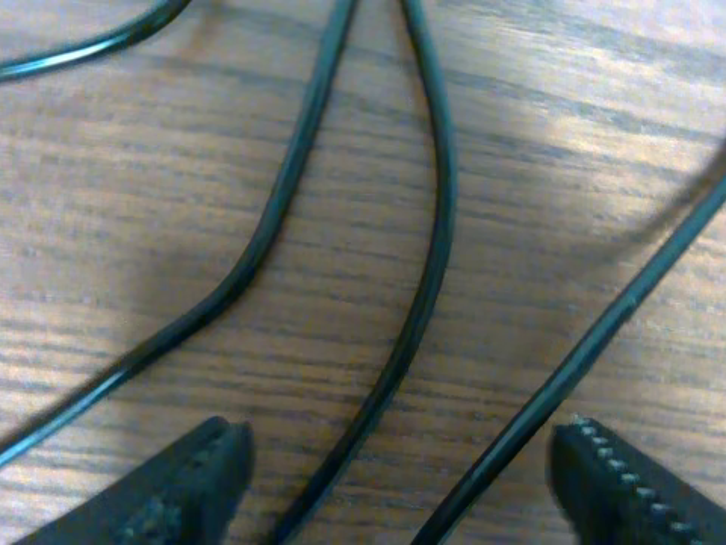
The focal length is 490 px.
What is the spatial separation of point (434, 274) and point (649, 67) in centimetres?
7.8

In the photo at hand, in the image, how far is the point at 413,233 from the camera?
4.43 inches

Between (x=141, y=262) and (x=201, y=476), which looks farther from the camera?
(x=141, y=262)

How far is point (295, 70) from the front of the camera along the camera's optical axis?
0.387 feet

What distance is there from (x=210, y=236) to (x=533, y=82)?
0.279 ft

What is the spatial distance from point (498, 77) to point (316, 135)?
0.05 m

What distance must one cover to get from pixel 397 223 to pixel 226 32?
0.06m

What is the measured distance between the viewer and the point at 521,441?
10.5 cm

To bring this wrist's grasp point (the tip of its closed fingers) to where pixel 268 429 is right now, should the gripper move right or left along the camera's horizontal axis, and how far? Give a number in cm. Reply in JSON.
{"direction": "left", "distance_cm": 2.7}

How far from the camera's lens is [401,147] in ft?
0.38

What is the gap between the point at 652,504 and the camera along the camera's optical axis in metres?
0.06

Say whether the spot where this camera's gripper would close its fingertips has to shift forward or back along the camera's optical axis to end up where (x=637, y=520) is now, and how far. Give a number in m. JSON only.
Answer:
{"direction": "back", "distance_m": 0.028}

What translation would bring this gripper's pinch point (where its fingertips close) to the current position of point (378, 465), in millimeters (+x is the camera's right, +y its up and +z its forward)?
(-3, -8, 11)

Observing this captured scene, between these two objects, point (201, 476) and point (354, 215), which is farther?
point (354, 215)

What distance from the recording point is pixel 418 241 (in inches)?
4.42

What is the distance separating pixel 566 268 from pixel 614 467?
5.0cm

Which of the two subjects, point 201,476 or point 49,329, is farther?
point 49,329

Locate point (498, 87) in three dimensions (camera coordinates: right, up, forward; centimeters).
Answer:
(3.3, 4.5, 11.8)

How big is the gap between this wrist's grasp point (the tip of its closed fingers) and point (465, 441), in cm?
1.9

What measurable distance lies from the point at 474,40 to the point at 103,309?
106 mm

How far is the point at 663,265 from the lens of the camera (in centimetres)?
11.0

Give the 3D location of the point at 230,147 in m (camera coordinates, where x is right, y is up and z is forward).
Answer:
(-0.030, 0.029, 0.115)

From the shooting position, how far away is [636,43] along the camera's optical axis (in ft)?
0.39

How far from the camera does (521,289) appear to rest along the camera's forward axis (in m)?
0.11

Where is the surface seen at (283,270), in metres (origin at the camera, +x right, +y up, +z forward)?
(-0.017, 0.001, 0.111)
